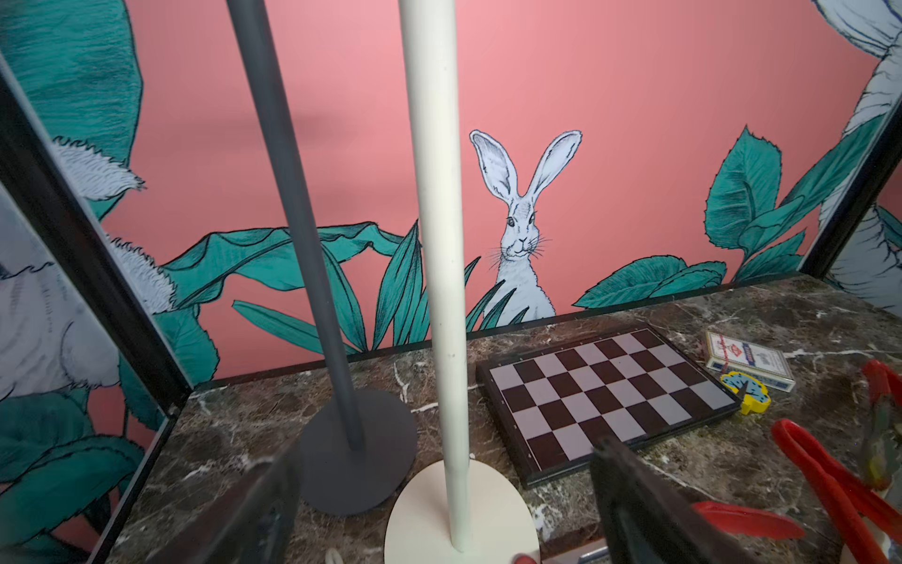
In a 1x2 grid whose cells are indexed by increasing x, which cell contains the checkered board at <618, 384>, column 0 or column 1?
Column 1
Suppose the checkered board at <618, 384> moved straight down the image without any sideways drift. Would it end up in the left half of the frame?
No
